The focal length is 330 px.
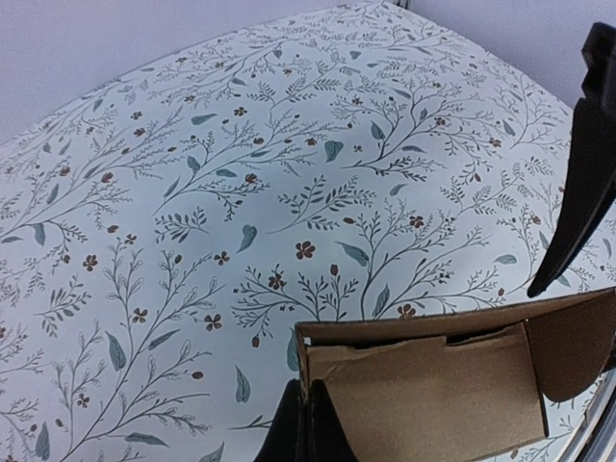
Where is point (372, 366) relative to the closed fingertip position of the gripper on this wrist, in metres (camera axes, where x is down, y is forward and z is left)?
(0.004, 0.030, -0.027)

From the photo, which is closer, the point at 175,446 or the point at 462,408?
the point at 462,408

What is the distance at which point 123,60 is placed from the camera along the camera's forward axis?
0.42 m

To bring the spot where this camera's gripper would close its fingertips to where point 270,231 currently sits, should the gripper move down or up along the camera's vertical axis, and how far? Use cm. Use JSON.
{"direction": "up", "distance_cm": 4.8}

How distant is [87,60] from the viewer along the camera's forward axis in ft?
1.25

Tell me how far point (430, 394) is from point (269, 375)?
0.13 m

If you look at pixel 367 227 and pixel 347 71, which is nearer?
pixel 367 227

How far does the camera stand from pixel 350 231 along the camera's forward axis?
0.910 feet

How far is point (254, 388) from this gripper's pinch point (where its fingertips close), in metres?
0.13

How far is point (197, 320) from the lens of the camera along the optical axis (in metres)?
0.23

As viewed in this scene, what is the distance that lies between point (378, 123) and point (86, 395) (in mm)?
392

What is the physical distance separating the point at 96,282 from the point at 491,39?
77.2 centimetres

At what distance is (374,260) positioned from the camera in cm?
26.2

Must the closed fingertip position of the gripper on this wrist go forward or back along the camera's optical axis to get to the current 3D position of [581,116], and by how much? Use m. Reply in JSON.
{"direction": "back", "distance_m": 0.018}

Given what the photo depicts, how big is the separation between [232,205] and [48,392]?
236mm

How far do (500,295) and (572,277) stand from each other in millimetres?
100

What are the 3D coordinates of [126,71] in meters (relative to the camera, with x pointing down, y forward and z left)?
(-0.250, 0.439, 0.291)

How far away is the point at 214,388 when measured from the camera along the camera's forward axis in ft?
0.67

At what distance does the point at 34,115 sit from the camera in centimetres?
37.2

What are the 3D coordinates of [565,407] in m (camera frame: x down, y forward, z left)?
(0.151, 0.184, -0.216)

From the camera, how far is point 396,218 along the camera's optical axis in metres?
0.29

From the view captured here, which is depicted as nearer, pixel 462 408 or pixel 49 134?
pixel 462 408

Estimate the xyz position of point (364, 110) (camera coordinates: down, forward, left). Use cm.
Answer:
(-13.8, 37.2, -7.0)

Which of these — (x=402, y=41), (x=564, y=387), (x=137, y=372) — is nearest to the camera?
(x=564, y=387)

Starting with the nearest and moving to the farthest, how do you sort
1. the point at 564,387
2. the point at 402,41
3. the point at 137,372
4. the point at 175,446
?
the point at 564,387 < the point at 175,446 < the point at 137,372 < the point at 402,41

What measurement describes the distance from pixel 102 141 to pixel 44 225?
127 millimetres

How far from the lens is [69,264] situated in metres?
0.25
